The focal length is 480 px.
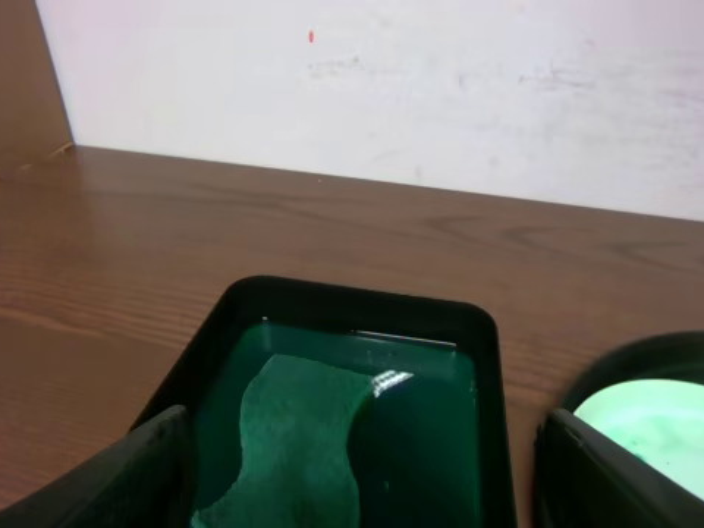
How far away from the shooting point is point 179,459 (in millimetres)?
90

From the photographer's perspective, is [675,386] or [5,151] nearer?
[675,386]

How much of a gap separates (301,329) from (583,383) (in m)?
0.20

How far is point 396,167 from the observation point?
59.8 centimetres

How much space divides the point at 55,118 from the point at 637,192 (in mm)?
754

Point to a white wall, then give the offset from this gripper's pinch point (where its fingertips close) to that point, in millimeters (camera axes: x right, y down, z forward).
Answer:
[483, 88], offset (145, -231, 434)

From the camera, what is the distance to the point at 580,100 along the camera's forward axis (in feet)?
1.70

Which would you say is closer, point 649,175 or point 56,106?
point 649,175

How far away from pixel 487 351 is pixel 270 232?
0.26 metres

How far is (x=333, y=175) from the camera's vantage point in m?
0.62

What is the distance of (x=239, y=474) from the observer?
0.24 metres

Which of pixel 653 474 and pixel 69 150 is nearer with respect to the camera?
pixel 653 474

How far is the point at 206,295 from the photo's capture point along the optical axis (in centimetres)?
40.4

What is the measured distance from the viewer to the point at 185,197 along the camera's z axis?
560 millimetres

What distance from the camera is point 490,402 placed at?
30.0 cm

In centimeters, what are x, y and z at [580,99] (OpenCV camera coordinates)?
(25.3, -18.3, 51.6)

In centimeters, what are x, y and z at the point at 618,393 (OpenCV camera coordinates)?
(16.8, 8.2, 29.2)

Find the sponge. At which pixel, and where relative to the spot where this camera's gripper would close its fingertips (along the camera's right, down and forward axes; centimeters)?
[292,440], offset (-3.3, 5.9, 15.5)

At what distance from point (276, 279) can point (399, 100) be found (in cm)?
30.5
